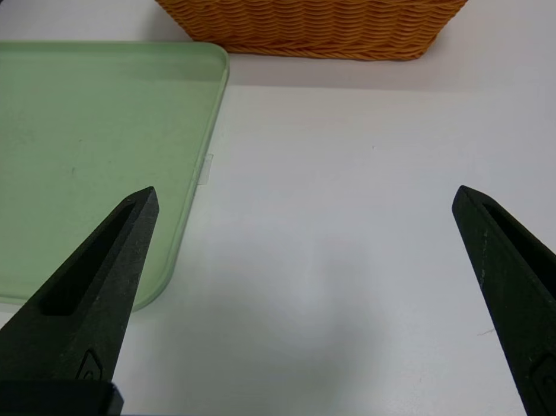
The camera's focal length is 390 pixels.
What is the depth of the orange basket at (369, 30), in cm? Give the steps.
Real size: about 22.3 cm
Opposite edges: (184, 30), (440, 30)
Size in pixels = 440 - 184 = 256 px
Depth = focal length * real size / size in pixels = 390 * 22.3 / 256 = 34.0 cm
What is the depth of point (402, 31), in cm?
31.7
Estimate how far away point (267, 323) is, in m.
0.229
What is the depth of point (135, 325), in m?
0.233
